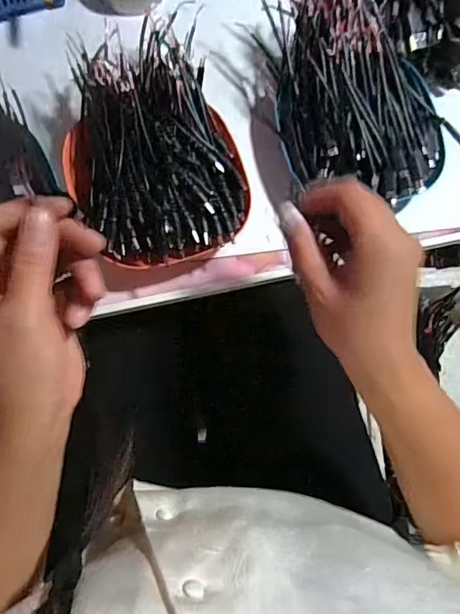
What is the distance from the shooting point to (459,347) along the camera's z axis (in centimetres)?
80.3

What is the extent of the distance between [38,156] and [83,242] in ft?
0.509

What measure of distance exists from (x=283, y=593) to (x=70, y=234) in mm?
222

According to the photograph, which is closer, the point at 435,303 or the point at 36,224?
the point at 36,224

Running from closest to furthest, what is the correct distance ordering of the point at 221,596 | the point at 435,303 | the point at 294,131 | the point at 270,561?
1. the point at 221,596
2. the point at 270,561
3. the point at 294,131
4. the point at 435,303

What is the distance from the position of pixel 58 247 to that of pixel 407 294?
206 mm

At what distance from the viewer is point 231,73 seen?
46.2 centimetres

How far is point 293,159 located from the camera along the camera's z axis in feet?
1.381

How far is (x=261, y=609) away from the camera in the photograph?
0.794 feet

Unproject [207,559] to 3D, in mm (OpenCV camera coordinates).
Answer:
(-13, 141, 267)

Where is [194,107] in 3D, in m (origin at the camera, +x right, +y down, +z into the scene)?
(-0.029, -0.156, 0.402)

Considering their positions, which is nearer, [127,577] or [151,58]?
[127,577]

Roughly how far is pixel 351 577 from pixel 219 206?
265mm

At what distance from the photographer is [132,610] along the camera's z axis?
0.779 ft

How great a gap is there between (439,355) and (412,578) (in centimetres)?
57.6

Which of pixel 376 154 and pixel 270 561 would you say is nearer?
pixel 270 561

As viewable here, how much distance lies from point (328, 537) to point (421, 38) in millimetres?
412

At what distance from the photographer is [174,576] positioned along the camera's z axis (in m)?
0.253

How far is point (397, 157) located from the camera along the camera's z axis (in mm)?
419

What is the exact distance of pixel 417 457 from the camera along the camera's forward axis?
12.57 inches

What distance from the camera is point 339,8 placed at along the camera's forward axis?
0.413 meters

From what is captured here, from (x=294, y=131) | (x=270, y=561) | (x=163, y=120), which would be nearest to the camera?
(x=270, y=561)

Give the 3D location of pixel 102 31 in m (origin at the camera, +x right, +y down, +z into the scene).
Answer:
(-0.098, -0.210, 0.392)
